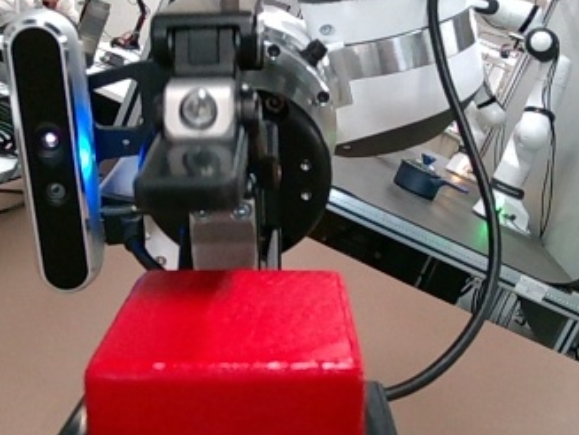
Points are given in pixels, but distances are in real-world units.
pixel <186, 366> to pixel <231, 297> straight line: 0.027m
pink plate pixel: Not in frame
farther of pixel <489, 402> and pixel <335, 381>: Pixel <489, 402>
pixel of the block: <223, 434>
